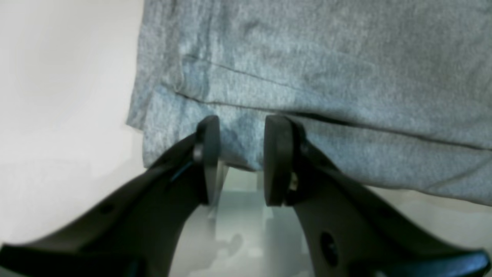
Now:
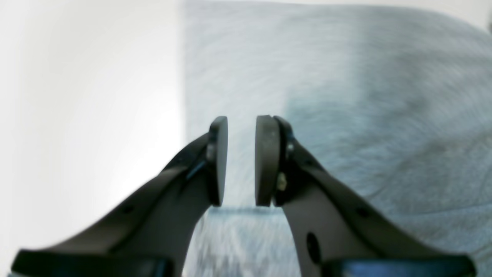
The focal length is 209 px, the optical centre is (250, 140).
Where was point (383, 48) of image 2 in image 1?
[388, 64]
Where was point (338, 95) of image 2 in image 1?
[330, 100]
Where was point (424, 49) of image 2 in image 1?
[423, 82]
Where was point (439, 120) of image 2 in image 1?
[417, 162]
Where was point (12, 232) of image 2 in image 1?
out of view
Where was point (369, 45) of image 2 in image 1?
[376, 55]
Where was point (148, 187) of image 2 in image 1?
on the gripper
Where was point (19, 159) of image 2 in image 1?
out of view
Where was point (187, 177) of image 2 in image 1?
on the gripper
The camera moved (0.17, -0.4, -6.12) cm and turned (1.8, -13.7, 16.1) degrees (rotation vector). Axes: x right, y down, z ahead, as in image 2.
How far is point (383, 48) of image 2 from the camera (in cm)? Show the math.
In image 1: (388, 64)
Lens distortion: small
Without the rotation = (388, 64) rotated by (-1.8, 13.7, -16.1) degrees = (437, 7)
Disparity in x = 437 - 383 = 54 px
Pixels from centre = 437 - 250 = 187 px
Depth = (focal length * move right - pixels from centre * move ahead) / disparity = (209 * 0.17 - 187 * (-6.12)) / 54 = (35.53 - (-1144.44)) / 54 = 1179.97 / 54 = 21.9 cm
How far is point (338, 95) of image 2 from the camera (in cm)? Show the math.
In image 1: (330, 100)
Lens distortion: small
Without the rotation = (330, 100) rotated by (-1.8, 13.7, -16.1) degrees = (377, 72)
Disparity in x = 377 - 338 = 39 px
Pixels from centre = 377 - 250 = 127 px
Depth = (focal length * move right - pixels from centre * move ahead) / disparity = (209 * 0.17 - 127 * (-6.12)) / 39 = (35.53 - (-777.24)) / 39 = 812.77 / 39 = 20.8 cm
